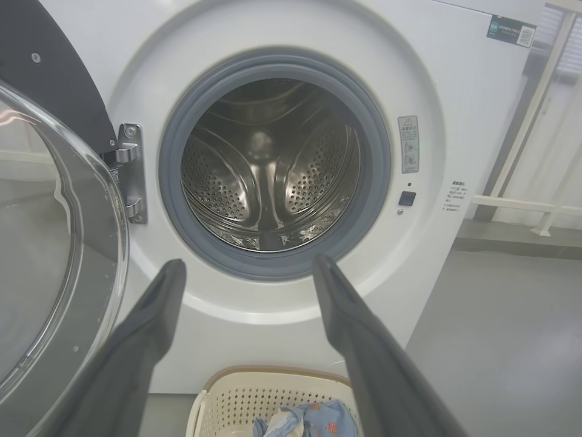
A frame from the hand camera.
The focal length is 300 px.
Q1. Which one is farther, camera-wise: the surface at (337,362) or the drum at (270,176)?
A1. the drum at (270,176)

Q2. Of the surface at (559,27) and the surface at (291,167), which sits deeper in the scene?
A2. the surface at (559,27)

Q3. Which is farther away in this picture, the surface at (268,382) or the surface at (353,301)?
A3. the surface at (268,382)

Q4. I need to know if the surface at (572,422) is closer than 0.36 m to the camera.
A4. no

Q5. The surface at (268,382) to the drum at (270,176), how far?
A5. 0.483 m

